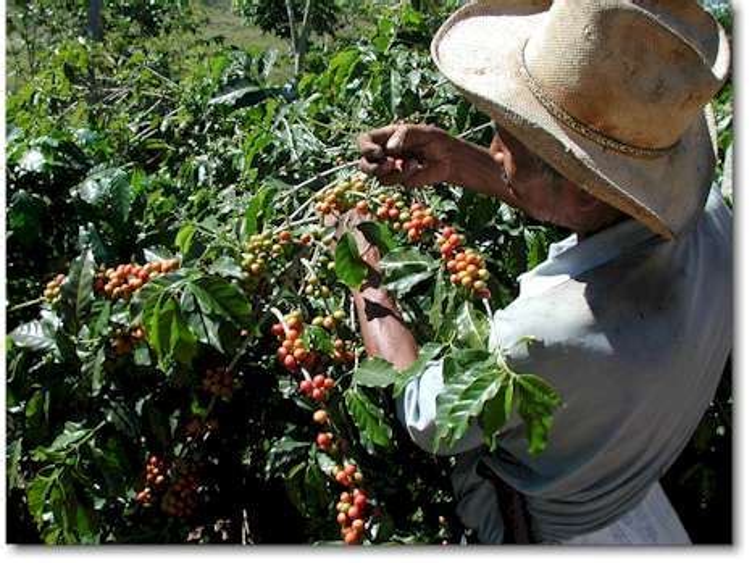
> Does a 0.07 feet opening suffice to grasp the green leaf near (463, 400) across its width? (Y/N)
N
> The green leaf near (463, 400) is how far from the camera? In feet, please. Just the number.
5.8
